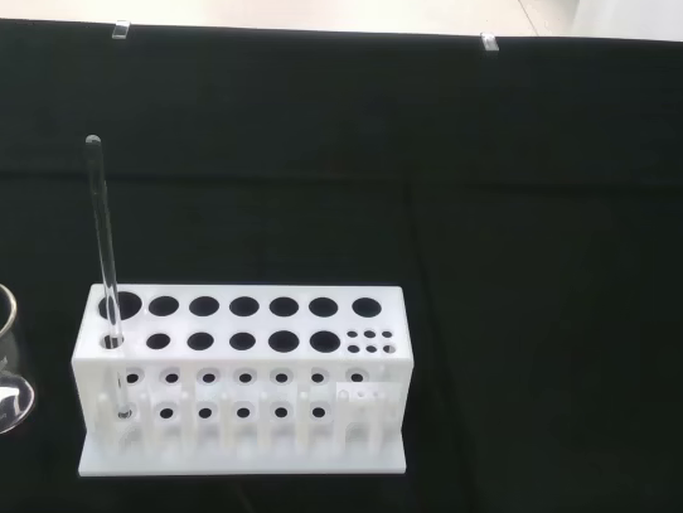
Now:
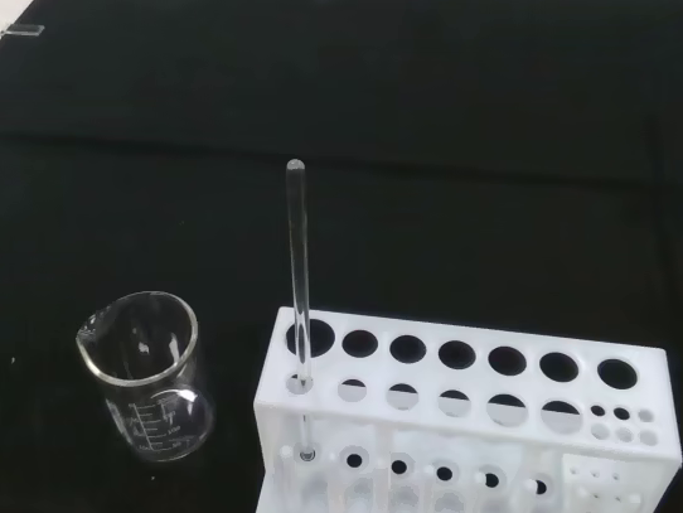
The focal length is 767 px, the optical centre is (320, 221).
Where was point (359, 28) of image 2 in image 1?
[158, 65]
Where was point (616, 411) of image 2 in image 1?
[366, 333]
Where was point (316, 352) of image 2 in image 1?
[126, 316]
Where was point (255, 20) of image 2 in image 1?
[58, 59]
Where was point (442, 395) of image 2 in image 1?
[233, 336]
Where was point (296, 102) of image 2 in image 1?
[102, 128]
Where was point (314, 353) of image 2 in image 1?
[123, 317]
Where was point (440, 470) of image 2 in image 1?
[240, 411]
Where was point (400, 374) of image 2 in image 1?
[198, 325]
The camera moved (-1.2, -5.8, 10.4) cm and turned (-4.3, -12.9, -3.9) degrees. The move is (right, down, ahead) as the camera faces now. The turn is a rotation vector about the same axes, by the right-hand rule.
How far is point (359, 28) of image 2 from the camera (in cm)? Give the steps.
In image 1: (158, 65)
Lens distortion: small
Corrected for the turn = (158, 65) rotated by (4.3, 12.9, 3.9) degrees = (345, 3)
Parallax in y = 3 - 28 = -25 px
Pixels from centre = 3 - 221 = -218 px
Depth = (focal length * move down - pixels from centre * move ahead) / parallax = (767 * (-5.8) - (-218) * 10.4) / (-25) = (-4448.6 - (-2267.2)) / (-25) = -2181.4 / (-25) = 87.3 cm
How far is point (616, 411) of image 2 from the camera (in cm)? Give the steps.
In image 1: (366, 333)
Lens distortion: small
Corrected for the turn = (366, 333) rotated by (4.3, 12.9, 3.9) degrees = (537, 287)
Parallax in y = 287 - 411 = -124 px
Pixels from centre = 287 - 221 = 66 px
Depth = (focal length * move down - pixels from centre * move ahead) / parallax = (767 * (-5.8) - 66 * 10.4) / (-124) = (-4448.6 - 686.4) / (-124) = -5135 / (-124) = 41.4 cm
